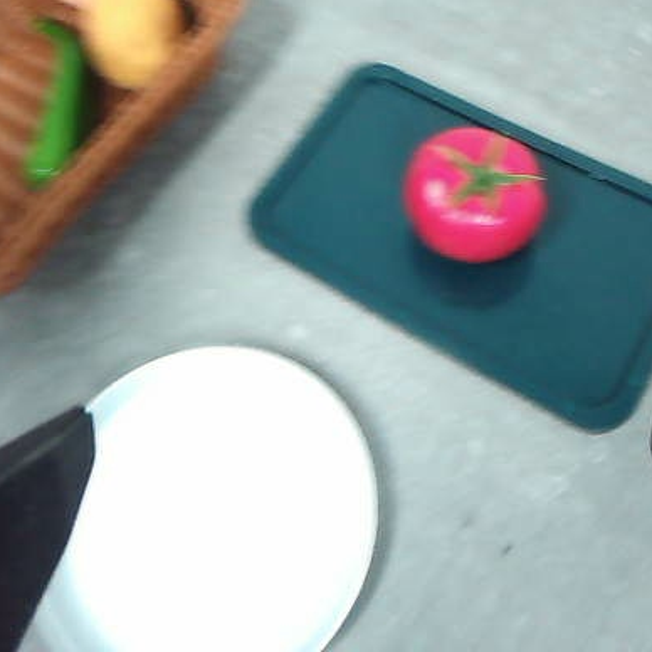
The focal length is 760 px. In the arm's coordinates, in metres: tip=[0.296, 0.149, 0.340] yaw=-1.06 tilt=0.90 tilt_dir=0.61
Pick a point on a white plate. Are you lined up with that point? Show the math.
White plate: pixel (222, 533)
Where the gripper would land if it went straight down: (442, 606)
Offset right in the image: about -0.118 m
Offset up in the image: about 0.035 m
Image right, in the arm's axes = (cos(yaw), sin(yaw)) = (cos(-1.06), sin(-1.06)) = (0.489, -0.872)
Image up, in the arm's axes = (-sin(yaw), cos(yaw)) = (0.872, 0.489)
Move = offset right * image right + offset up * image up = -0.118 * (0.489, -0.872) + 0.035 * (0.872, 0.489) = (-0.027, 0.120) m
New position = tip + move = (0.296, 0.149) + (-0.027, 0.120) = (0.269, 0.269) m
Length of the move = sqrt((-0.027)^2 + 0.120^2) = 0.123 m
Lined up (within 0.02 m)? 0.123 >= 0.02, so no
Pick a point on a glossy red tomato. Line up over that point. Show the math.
Glossy red tomato: pixel (473, 185)
Where the gripper would land if it went straight down: (442, 606)
Offset right in the image: about 0.028 m
Offset up in the image: about 0.206 m
Image right, in the arm's axes = (cos(yaw), sin(yaw)) = (cos(-1.06), sin(-1.06)) = (0.489, -0.872)
Image up, in the arm's axes = (-sin(yaw), cos(yaw)) = (0.872, 0.489)
Move = offset right * image right + offset up * image up = 0.028 * (0.489, -0.872) + 0.206 * (0.872, 0.489) = (0.193, 0.076) m
New position = tip + move = (0.296, 0.149) + (0.193, 0.076) = (0.489, 0.225) m
Length of the move = sqrt(0.193^2 + 0.076^2) = 0.207 m
Lined up to begin with (within 0.02 m)? 0.207 >= 0.02, so no
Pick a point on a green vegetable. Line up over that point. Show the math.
Green vegetable: pixel (59, 135)
Where the gripper would land if it went straight down: (442, 606)
Offset right in the image: about -0.235 m
Offset up in the image: about 0.273 m
Image right, in the arm's axes = (cos(yaw), sin(yaw)) = (cos(-1.06), sin(-1.06)) = (0.489, -0.872)
Image up, in the arm's axes = (-sin(yaw), cos(yaw)) = (0.872, 0.489)
Move = offset right * image right + offset up * image up = -0.235 * (0.489, -0.872) + 0.273 * (0.872, 0.489) = (0.123, 0.338) m
New position = tip + move = (0.296, 0.149) + (0.123, 0.338) = (0.419, 0.487) m
Length of the move = sqrt(0.123^2 + 0.338^2) = 0.360 m
Lined up to begin with (within 0.02 m)? 0.360 >= 0.02, so no
